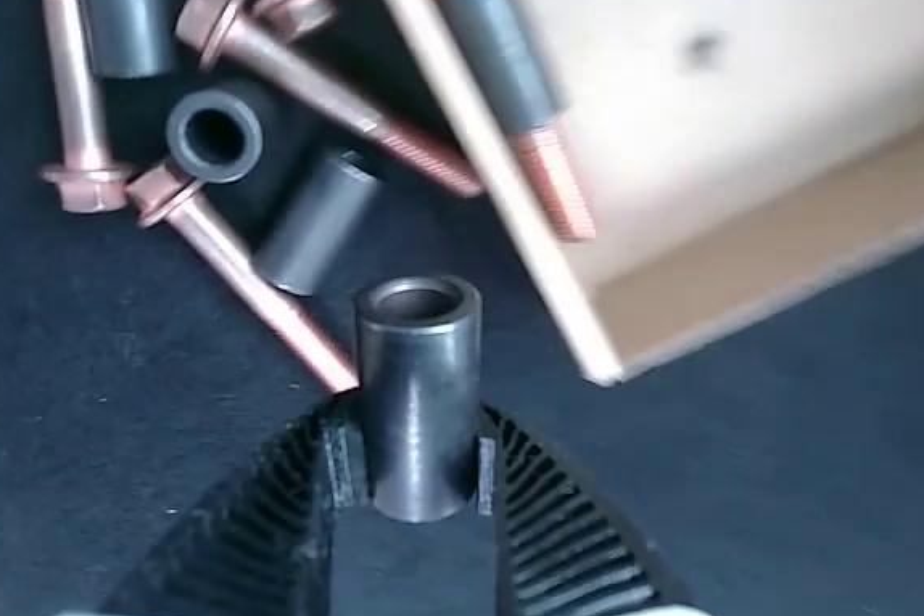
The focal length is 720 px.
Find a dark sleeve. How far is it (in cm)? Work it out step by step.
Position in the image: (417, 386)
Edge pixels: (417, 276), (428, 522)
Span in pixels = sqrt((428 - 417)^2 + (522 - 276)^2) = 246 px
True span: about 4.2 cm
Depth = focal length * true span / span in pixels = 720 * 4.2 / 246 = 12.3 cm
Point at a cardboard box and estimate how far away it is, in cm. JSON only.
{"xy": [635, 153], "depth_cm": 17.9}
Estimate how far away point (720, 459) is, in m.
0.23
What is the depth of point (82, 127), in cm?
15.9
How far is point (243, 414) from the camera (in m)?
0.20
